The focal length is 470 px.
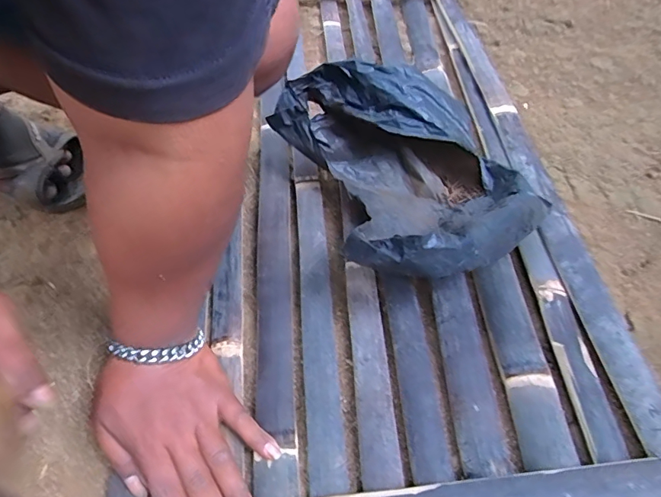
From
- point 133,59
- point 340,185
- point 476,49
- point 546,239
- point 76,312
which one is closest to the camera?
point 133,59

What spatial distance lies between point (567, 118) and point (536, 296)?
0.353m

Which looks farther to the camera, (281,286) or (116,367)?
(281,286)

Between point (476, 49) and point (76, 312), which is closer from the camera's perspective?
point (76, 312)

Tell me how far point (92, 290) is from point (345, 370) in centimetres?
27.6

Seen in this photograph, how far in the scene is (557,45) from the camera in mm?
832

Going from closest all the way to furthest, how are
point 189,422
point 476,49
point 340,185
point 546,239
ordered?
1. point 189,422
2. point 546,239
3. point 340,185
4. point 476,49

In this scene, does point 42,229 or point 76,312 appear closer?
point 76,312

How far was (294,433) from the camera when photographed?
38.5 centimetres

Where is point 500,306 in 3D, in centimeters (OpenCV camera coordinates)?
(16.7, 5.7, 45.7)

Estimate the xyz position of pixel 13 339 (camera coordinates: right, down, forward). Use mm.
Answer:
(-221, 63, 324)

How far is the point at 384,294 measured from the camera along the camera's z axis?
1.537 ft

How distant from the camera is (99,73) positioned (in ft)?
0.599

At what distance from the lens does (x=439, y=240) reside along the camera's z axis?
0.363 metres

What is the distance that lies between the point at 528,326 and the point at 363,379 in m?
0.169

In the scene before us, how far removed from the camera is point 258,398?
403mm

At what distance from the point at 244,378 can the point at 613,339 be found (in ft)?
1.129

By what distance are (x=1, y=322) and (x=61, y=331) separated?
0.136 metres

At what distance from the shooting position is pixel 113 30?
170mm

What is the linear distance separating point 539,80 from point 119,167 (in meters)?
0.741

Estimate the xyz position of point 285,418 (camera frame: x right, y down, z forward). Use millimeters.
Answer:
(-38, 142, 391)

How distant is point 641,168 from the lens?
61.5cm

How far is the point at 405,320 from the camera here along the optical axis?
0.447 m
